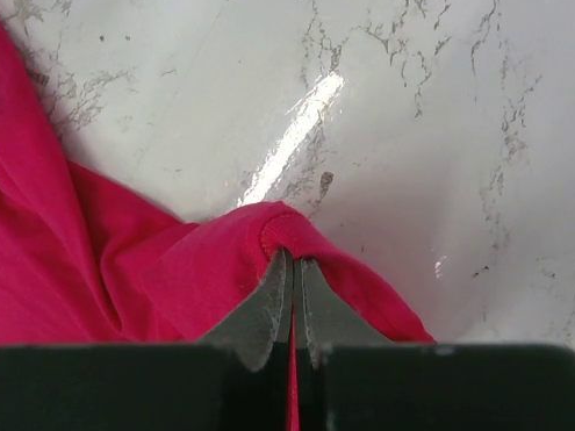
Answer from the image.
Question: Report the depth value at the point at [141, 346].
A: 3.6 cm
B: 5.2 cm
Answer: A: 3.6 cm

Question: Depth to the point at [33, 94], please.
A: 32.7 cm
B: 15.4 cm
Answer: A: 32.7 cm

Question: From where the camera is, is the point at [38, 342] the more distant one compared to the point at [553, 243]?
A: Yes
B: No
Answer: A: Yes

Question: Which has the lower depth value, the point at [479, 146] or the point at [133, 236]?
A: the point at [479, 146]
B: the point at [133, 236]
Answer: A: the point at [479, 146]

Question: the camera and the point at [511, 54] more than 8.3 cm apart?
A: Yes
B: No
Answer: A: Yes

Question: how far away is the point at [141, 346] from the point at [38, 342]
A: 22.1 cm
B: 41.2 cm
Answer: B: 41.2 cm

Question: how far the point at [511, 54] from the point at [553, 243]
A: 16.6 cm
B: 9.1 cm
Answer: B: 9.1 cm

